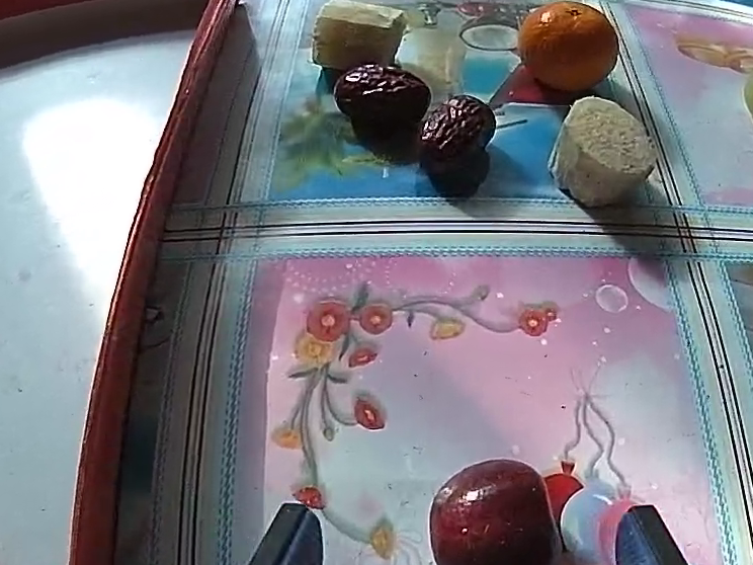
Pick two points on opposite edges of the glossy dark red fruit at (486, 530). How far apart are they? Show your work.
True size ≈ 2.6 cm
Opposite edges: (431, 544), (551, 514)
Apparent size = sqrt((551 - 431)^2 + (544 - 514)^2) = 124 px
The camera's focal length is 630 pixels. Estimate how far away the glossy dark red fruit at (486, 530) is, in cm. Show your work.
Distance = focal length * true size / apparent size = 630 * 2.6 / 124 = 13.2 cm
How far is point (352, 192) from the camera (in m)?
0.188
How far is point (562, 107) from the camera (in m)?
0.215
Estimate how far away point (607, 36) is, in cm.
19.8
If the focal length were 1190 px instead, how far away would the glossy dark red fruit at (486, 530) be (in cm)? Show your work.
Distance = focal length * true size / apparent size = 1190 * 2.6 / 124 = 25.0 cm
